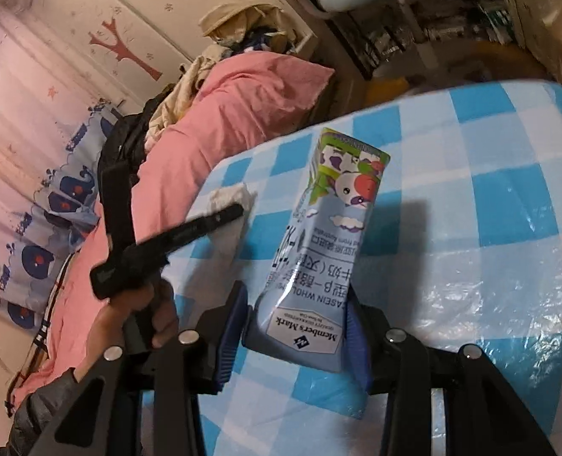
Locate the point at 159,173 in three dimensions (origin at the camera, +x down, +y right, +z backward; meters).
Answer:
(-0.119, -0.266, -0.519)

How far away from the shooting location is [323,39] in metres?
0.926

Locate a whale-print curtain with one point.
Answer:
(51, 212)

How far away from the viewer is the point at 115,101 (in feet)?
4.611

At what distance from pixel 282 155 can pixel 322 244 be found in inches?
9.70

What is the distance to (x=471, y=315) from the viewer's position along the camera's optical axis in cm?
11.0

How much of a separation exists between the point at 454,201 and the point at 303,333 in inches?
5.37

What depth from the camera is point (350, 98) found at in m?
1.032

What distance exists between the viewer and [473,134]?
0.157m

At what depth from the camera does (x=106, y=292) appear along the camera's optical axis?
169mm

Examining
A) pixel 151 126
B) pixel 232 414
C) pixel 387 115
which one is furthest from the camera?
pixel 151 126

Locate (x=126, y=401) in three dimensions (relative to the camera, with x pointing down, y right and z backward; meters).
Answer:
(0.050, -0.045, -0.052)

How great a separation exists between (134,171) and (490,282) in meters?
1.145

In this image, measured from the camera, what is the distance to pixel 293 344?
96 mm

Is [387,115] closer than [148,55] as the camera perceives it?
Yes

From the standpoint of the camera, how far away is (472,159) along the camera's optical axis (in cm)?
15.1

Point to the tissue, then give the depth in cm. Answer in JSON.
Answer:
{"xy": [231, 197], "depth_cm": 32.1}

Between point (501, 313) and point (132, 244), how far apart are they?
0.892 ft

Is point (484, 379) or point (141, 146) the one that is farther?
point (141, 146)
